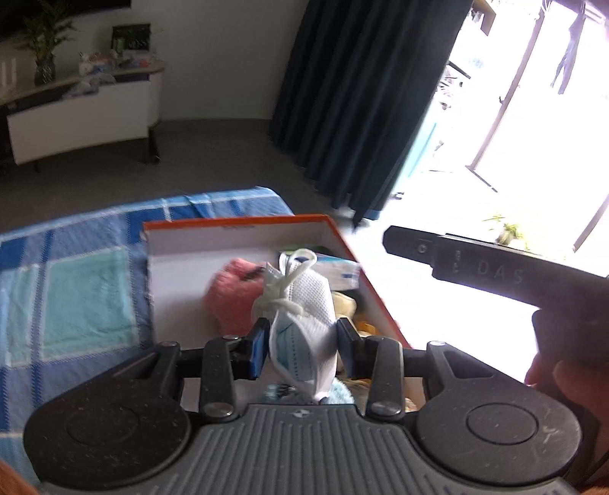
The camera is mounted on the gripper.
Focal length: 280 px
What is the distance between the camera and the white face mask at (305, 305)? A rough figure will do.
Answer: 5in
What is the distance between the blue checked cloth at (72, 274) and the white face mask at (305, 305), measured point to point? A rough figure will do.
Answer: 12in
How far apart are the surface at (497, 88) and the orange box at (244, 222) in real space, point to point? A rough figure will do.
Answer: 98in
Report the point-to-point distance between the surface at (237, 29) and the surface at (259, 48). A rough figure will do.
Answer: 7in
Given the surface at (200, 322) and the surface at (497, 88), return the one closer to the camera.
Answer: the surface at (200, 322)
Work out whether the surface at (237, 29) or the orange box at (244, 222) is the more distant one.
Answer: the surface at (237, 29)
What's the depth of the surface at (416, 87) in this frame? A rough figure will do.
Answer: 30in
